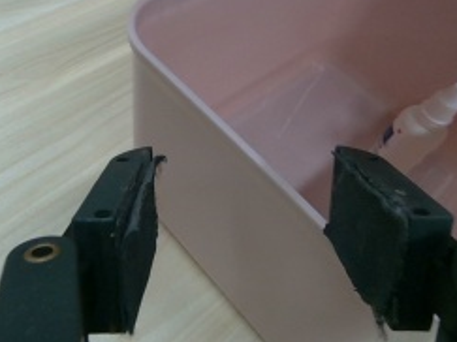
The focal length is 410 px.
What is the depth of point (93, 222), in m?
0.07
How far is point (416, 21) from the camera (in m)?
0.28
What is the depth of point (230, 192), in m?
0.16
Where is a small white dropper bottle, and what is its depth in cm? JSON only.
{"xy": [420, 121], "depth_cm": 25.7}
